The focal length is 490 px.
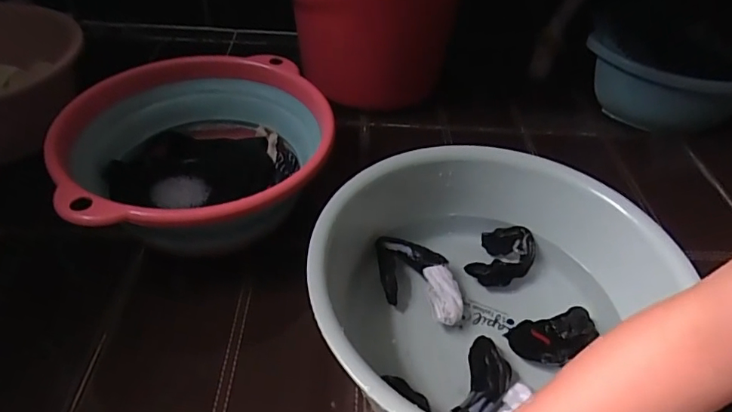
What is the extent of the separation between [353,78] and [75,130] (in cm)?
70.3

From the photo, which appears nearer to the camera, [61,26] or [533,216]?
[533,216]

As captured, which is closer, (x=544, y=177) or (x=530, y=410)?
(x=530, y=410)

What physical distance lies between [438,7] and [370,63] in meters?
0.22

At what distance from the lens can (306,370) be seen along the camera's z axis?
74.8 centimetres

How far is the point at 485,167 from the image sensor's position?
0.63 meters

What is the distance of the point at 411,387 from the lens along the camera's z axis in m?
0.50

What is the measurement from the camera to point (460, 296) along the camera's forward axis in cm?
58.0

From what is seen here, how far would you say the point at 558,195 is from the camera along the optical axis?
629 millimetres

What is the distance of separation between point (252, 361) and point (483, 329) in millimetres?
351

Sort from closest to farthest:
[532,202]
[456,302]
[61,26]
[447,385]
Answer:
1. [447,385]
2. [456,302]
3. [532,202]
4. [61,26]

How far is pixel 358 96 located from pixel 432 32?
0.30m

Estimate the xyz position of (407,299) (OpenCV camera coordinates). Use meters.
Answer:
(0.051, 0.114, 0.593)

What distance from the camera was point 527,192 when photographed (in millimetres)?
640

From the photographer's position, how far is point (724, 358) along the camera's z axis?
0.939 ft

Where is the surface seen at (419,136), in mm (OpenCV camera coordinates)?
(101, -129, 906)

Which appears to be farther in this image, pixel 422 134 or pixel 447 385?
pixel 422 134

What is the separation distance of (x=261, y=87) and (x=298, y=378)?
1.512 feet

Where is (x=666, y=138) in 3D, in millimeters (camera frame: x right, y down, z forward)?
(587, -132, 949)

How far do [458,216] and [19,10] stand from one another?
787 millimetres

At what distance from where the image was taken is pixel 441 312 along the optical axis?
1.832ft

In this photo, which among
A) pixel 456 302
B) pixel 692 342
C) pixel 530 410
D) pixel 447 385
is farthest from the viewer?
pixel 456 302

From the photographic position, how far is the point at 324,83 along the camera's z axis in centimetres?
119.8
